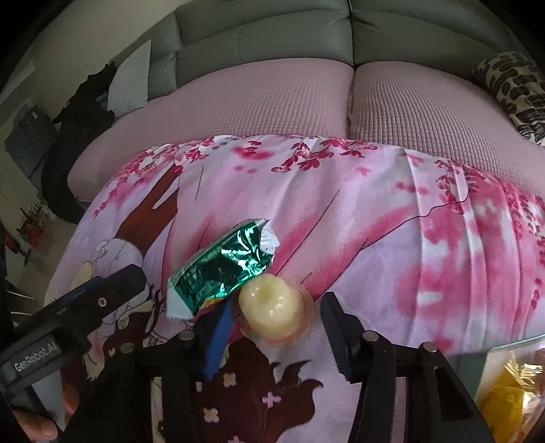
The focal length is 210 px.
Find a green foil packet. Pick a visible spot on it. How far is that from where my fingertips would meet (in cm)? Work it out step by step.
Where the fingertips would meet: pixel (277, 298), depth: about 12.9 cm
Green foil packet: pixel (220, 268), depth: about 9.8 cm
Ahead = object depth - fingertip depth = 9.8 - 12.9 = -3.1 cm
Right of the fingertips: about -2.8 cm
Down from the fingertips: about -2.3 cm
Straight-line distance = sqrt(ahead^2 + right^2 + down^2) = sqrt((-3.1)^2 + (-2.8)^2 + (-2.3)^2) = 4.8 cm
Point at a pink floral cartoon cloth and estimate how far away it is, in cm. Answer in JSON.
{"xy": [428, 248], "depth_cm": 11.8}
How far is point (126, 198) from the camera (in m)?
0.226
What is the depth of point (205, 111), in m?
0.357
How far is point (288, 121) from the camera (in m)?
0.272
